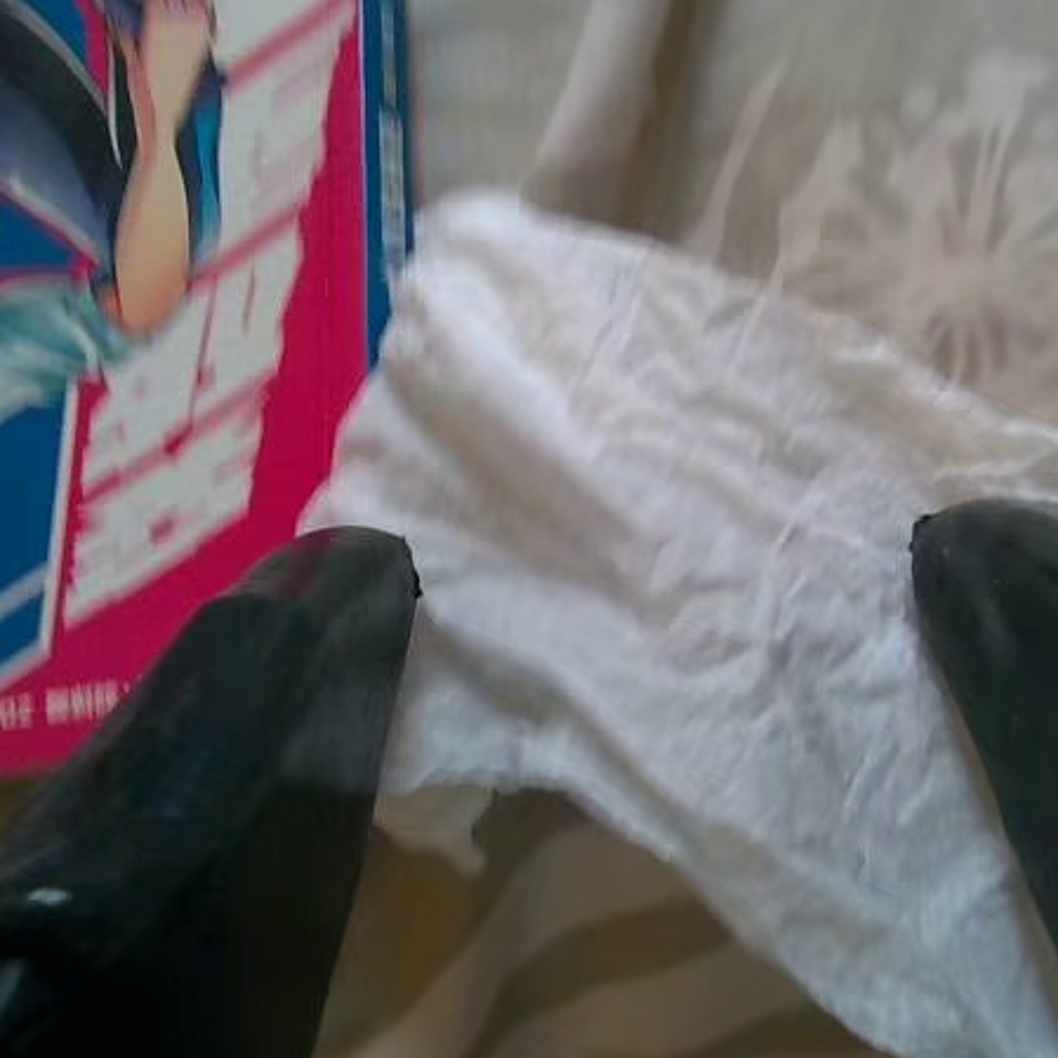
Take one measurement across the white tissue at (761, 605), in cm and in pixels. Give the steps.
Actual size ~ 6.6 cm
Edges: (662, 859), (868, 333)
Size in pixels = sqrt((868 - 662)**2 + (859 - 333)**2) = 565 px
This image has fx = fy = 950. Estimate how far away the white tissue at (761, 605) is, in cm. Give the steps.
Depth = focal length * actual size / size in pixels = 950 * 6.6 / 565 = 11.1 cm
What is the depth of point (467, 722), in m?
0.10
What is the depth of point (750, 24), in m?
0.14
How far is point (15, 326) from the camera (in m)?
0.15
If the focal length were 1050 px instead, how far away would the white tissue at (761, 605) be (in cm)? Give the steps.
Depth = focal length * actual size / size in pixels = 1050 * 6.6 / 565 = 12.3 cm
